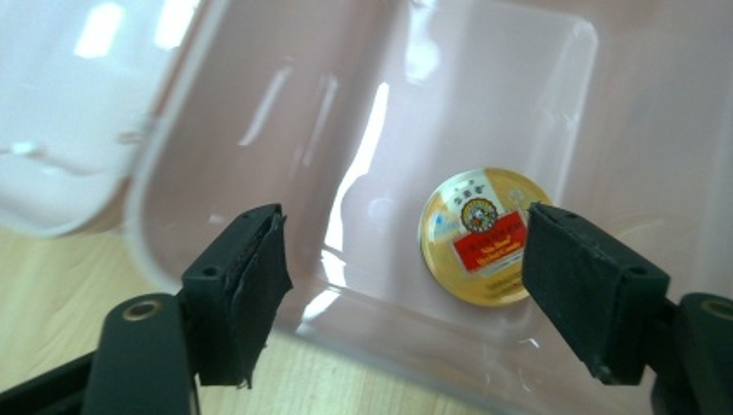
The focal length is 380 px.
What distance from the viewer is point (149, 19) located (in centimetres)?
17.4

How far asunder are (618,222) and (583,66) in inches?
3.87

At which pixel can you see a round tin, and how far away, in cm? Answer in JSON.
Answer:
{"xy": [478, 236], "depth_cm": 20.6}

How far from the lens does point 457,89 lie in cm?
24.0

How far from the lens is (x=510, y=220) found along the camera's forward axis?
0.205 m

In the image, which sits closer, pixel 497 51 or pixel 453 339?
pixel 453 339

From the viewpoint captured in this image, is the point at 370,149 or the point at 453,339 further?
the point at 370,149

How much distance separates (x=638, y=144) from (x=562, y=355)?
0.433 ft

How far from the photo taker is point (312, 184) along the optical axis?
0.789ft

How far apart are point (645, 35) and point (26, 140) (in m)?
0.334

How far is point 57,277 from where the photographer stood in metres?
0.245

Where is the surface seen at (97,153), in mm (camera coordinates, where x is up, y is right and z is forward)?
(22, -110, 152)

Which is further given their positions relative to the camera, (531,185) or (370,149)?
(370,149)

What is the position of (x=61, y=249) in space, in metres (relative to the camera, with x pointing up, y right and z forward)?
(-0.028, -0.204, 0.248)

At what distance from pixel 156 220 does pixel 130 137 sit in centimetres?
2.5

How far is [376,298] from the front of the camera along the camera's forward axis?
0.221 m

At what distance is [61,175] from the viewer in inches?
5.63

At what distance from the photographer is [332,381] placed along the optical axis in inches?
8.41
